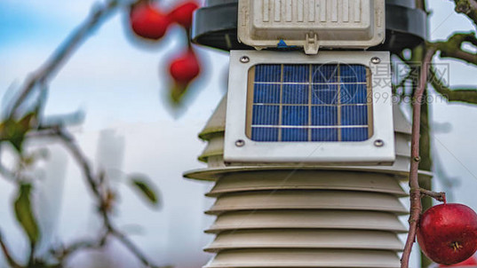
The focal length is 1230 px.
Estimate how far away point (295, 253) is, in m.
1.259
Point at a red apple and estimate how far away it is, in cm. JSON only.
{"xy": [449, 232], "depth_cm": 117.9}
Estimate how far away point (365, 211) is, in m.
1.283
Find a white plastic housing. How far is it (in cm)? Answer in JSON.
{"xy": [303, 232], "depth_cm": 126.3}
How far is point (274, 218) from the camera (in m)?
1.266
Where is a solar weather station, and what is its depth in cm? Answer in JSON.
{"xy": [307, 109], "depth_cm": 120.3}
